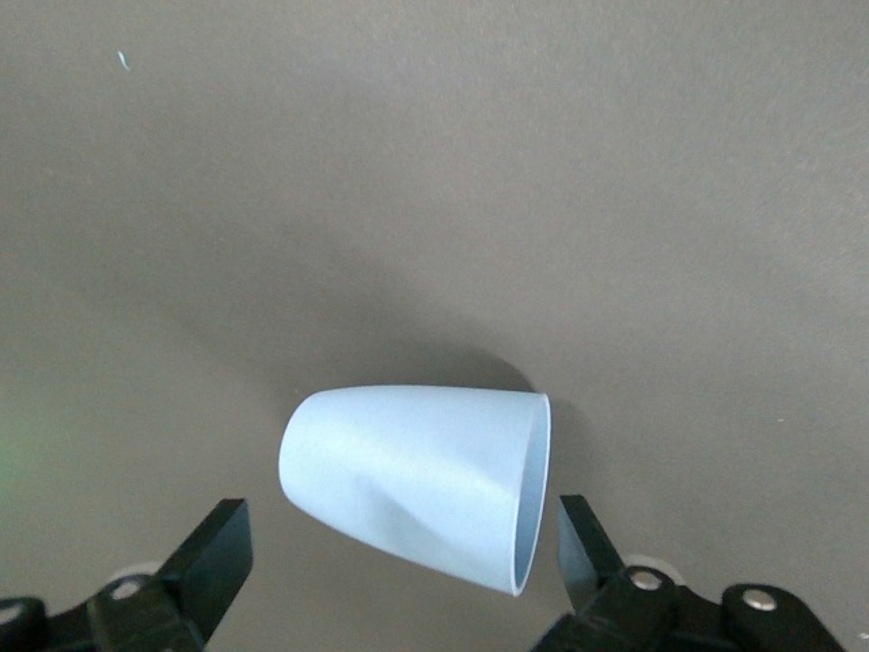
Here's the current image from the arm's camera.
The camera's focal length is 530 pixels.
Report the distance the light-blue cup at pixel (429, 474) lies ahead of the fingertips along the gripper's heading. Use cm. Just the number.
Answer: 1.6
